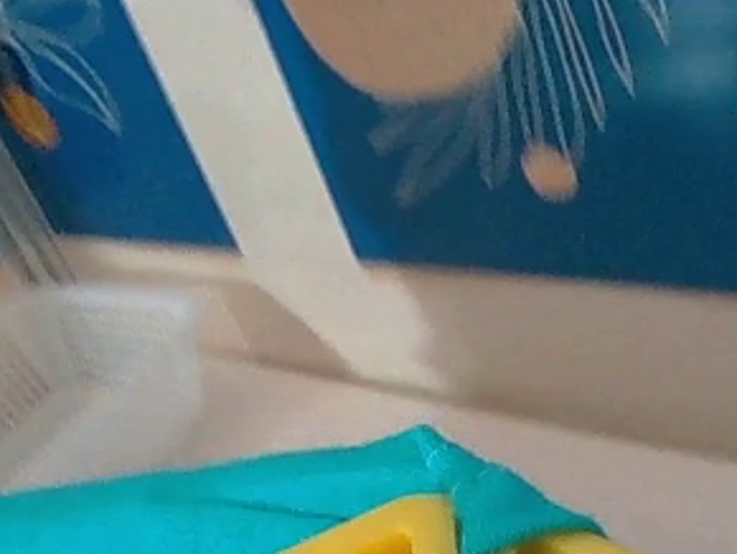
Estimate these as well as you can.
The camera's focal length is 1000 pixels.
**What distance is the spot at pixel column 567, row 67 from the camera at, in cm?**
56.1 cm

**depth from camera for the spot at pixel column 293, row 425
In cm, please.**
85.2 cm

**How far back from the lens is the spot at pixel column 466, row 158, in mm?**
650 mm

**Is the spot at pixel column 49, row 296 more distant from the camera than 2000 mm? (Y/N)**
N

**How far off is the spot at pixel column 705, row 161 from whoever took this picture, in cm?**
55.1 cm

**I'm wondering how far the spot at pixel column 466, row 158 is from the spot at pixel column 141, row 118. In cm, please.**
29.9 cm

